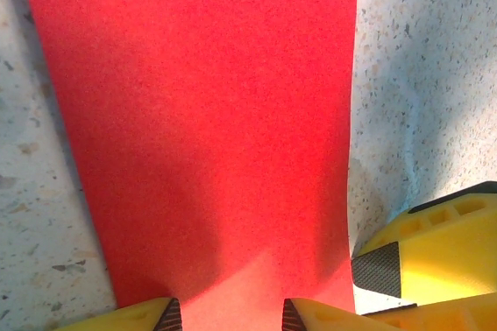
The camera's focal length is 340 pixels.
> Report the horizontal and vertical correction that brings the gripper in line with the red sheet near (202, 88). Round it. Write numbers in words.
One centimetre to the left, then six centimetres up
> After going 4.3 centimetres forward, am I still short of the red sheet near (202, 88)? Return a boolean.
False
